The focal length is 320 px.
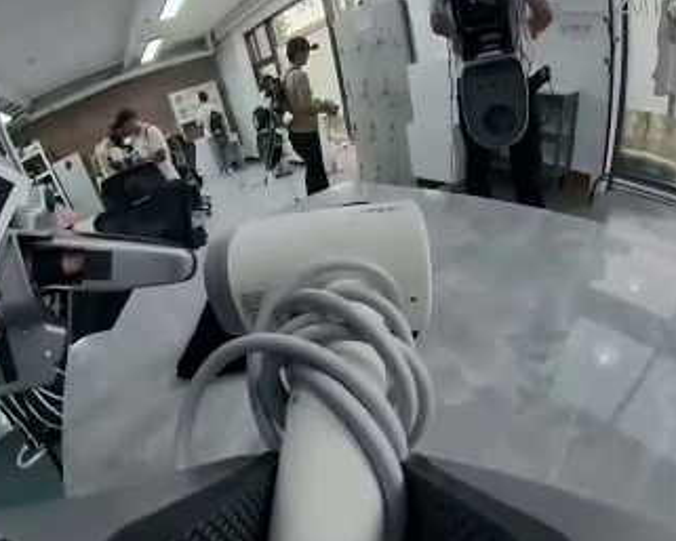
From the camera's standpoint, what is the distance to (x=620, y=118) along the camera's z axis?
1760 millimetres

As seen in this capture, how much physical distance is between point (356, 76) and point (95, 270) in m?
3.298

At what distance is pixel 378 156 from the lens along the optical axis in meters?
3.212

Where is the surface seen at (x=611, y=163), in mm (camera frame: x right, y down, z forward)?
(2043, -861, 1910)

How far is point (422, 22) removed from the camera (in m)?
2.159

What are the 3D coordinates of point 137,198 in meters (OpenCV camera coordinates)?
(-0.980, -0.367, 1.423)

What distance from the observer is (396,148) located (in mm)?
2953

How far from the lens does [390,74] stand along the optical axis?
2581 mm

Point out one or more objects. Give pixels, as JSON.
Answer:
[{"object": "pale cord", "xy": [394, 365]}]

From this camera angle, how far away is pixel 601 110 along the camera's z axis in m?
1.729

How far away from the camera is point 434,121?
2.425 m

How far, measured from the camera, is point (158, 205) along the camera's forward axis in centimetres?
150.9
